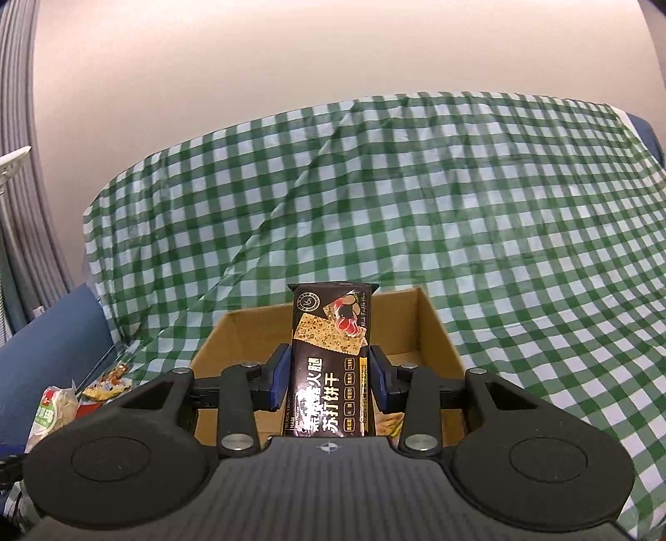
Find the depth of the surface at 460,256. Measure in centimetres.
Approximately 57.3 centimetres

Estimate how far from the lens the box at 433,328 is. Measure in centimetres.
Approximately 34.7 centimetres

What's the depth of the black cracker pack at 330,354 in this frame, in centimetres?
Approximately 13.8 centimetres

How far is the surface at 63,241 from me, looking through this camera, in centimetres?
Approximately 86.2 centimetres

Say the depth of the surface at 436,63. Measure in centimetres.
Approximately 69.1 centimetres

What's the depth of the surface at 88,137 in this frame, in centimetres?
Approximately 73.0 centimetres

